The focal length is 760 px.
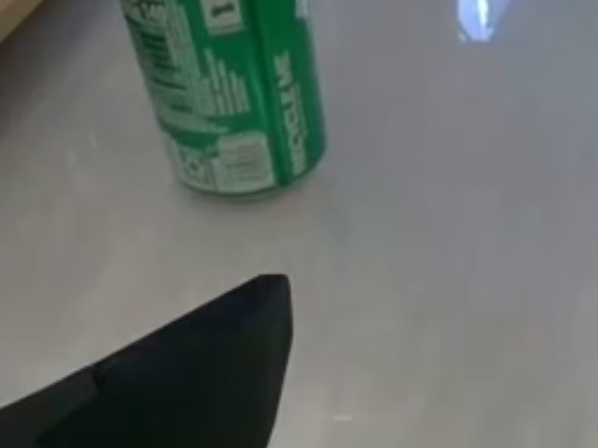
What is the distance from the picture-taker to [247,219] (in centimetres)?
30.6

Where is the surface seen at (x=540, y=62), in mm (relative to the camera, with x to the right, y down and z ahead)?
(121, -81, 365)

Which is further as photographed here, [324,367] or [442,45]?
[442,45]

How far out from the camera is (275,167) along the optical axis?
0.984 ft

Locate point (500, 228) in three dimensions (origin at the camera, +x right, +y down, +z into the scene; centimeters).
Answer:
(7.6, 0.2, 28.0)

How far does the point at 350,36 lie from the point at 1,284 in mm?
214

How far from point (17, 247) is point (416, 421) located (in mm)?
172

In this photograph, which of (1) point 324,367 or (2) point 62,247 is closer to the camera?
(1) point 324,367

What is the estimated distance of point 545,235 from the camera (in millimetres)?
274

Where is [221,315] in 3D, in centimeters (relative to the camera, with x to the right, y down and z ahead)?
(-0.9, 1.1, 9.4)

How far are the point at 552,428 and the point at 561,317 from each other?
43mm

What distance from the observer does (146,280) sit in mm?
287

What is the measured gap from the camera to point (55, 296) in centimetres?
28.8

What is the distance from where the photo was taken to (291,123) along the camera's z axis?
0.29 metres

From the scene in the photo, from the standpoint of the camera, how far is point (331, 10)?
1.424 ft

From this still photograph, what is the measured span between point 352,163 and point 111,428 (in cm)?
26.0

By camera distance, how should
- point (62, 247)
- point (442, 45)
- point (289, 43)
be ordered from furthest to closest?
point (442, 45) → point (62, 247) → point (289, 43)

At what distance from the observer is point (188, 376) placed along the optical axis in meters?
0.08

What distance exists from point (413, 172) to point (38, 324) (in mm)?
149

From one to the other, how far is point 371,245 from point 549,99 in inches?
4.87

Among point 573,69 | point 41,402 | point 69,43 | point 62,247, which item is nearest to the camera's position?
point 41,402

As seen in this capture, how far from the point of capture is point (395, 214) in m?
0.29

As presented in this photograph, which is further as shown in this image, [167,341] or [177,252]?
[177,252]
